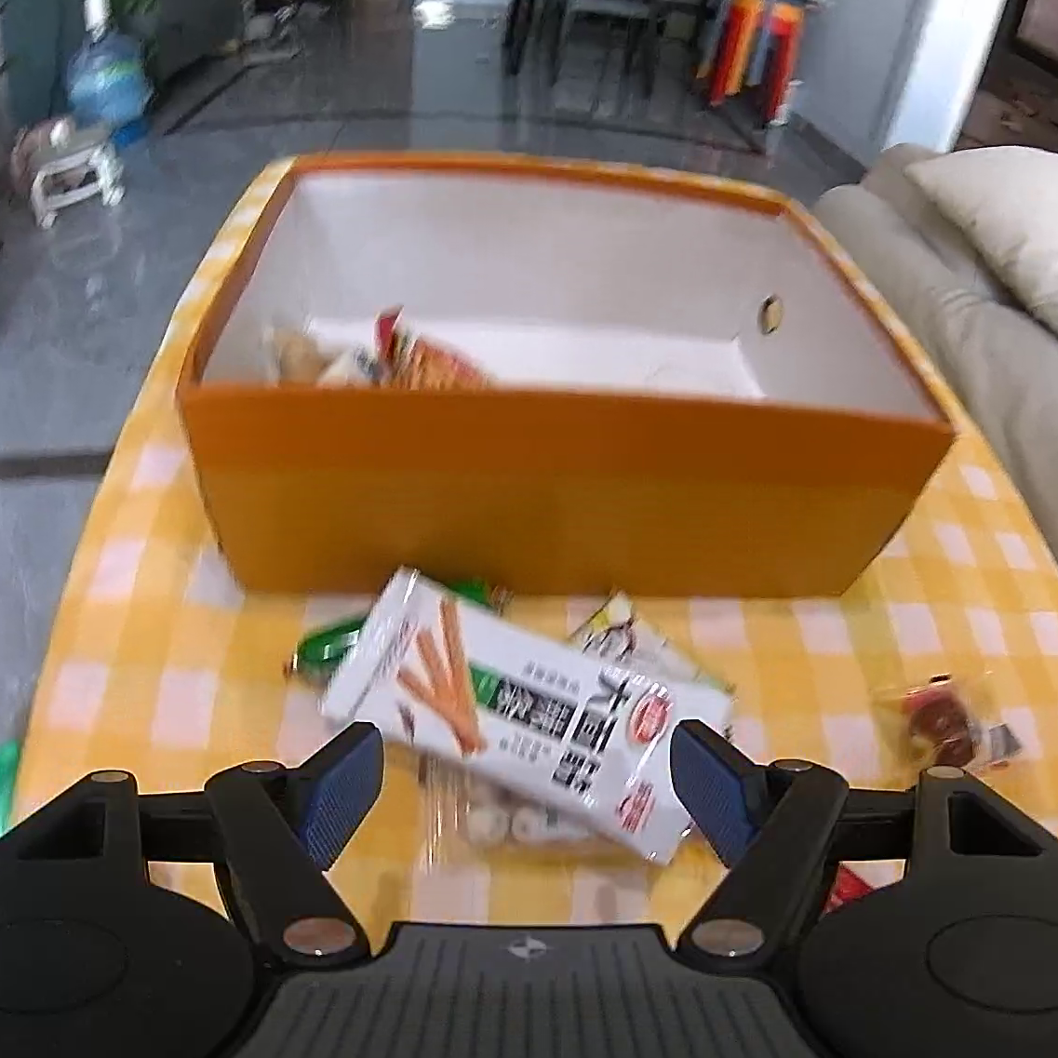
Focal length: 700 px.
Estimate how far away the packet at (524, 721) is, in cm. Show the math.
Real size ≈ 5.2 cm
Edges: (497, 784), (558, 644)
Size in the image = √((558 - 497)² + (784 - 644)²) = 153 px
Depth = focal length · real size / size in the image = 700 · 5.2 / 153 = 23.8 cm
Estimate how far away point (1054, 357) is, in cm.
54.2
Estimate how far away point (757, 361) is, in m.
0.403
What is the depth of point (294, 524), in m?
0.243
